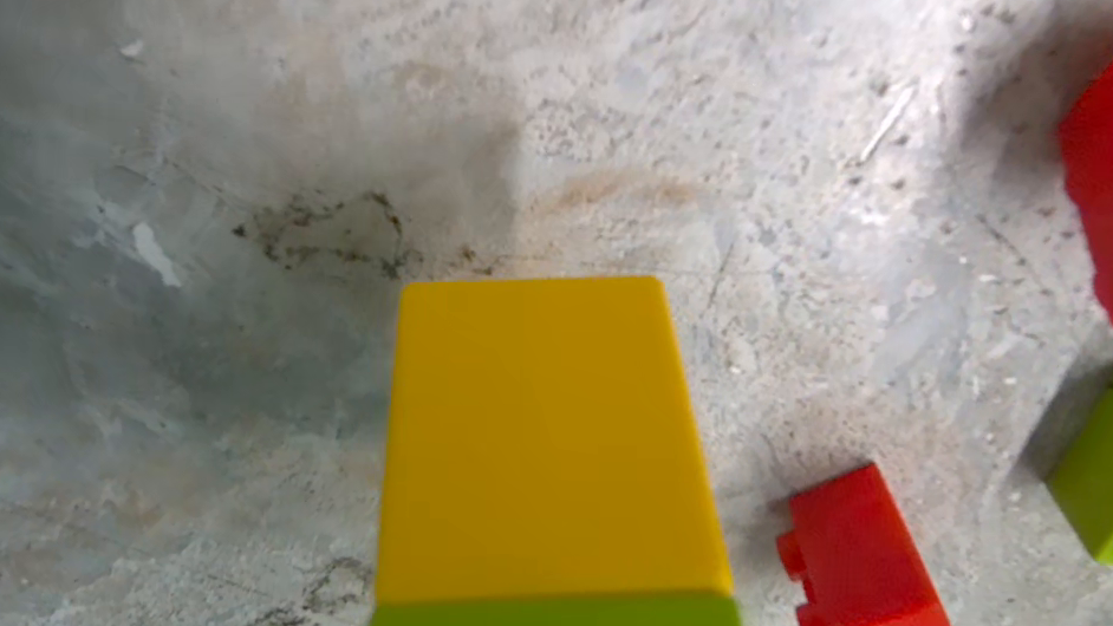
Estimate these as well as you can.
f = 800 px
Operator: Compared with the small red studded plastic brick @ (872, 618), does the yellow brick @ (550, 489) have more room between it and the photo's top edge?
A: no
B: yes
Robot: A
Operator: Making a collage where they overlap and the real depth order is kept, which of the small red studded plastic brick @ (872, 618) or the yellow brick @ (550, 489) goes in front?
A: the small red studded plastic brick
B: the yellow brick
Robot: B
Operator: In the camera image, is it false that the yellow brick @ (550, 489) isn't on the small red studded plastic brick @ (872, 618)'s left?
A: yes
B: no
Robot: A
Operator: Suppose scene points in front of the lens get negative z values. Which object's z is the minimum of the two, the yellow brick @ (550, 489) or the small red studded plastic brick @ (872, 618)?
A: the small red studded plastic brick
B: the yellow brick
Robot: A
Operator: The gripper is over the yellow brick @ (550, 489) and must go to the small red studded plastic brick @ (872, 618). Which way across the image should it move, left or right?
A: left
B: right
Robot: B
